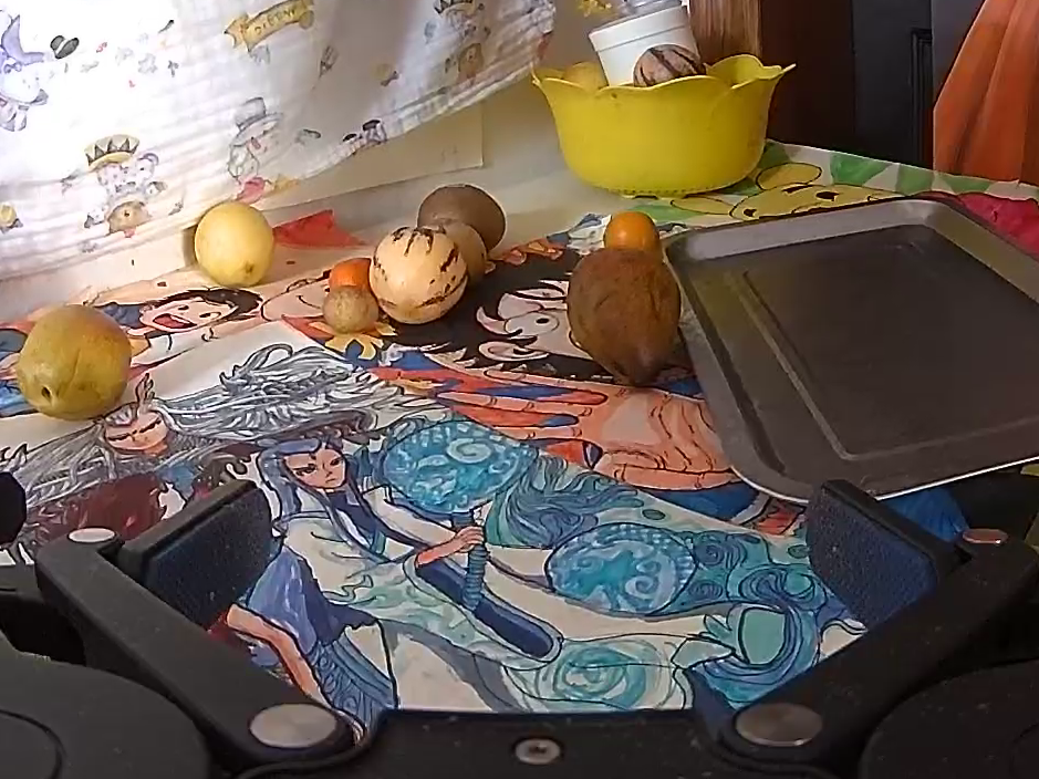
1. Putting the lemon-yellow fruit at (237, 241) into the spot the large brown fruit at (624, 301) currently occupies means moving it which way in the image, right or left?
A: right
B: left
A
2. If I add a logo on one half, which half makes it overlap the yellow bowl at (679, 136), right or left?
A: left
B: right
B
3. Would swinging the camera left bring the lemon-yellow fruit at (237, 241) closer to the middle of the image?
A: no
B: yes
B
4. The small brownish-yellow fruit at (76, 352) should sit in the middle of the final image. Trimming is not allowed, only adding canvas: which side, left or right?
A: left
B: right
A
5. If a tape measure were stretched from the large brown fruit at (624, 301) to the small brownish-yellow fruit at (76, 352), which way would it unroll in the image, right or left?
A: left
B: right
A
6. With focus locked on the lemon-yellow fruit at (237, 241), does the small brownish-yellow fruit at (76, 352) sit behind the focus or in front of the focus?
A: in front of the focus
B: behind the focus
A
